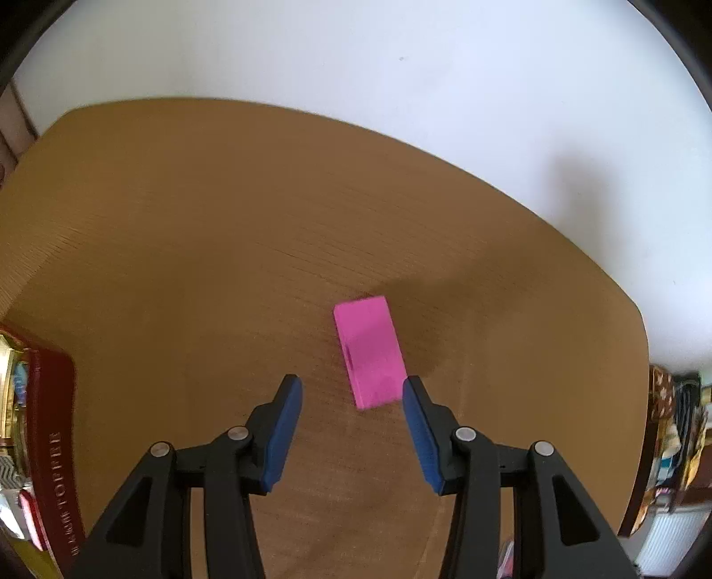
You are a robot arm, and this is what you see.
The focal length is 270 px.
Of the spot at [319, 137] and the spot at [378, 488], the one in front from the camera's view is the spot at [378, 488].
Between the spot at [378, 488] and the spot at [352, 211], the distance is 8.0 in.
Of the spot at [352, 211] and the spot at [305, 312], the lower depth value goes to the spot at [305, 312].
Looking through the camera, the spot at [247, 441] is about 2.7 in away.
